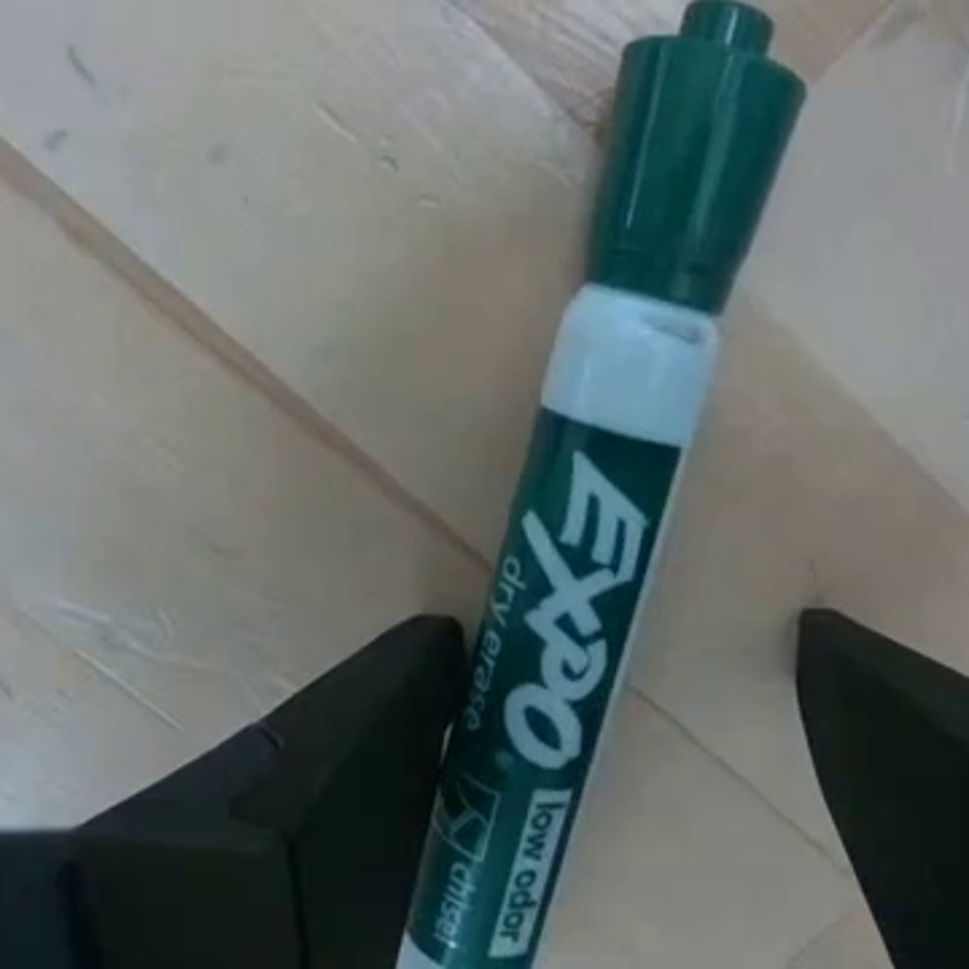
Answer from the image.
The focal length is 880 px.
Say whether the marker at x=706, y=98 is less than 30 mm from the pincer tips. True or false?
false
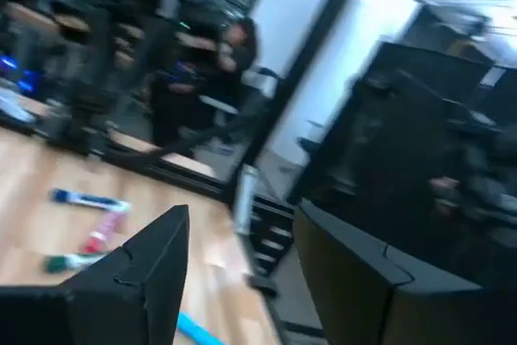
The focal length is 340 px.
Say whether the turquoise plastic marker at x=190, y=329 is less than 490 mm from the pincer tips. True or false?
true
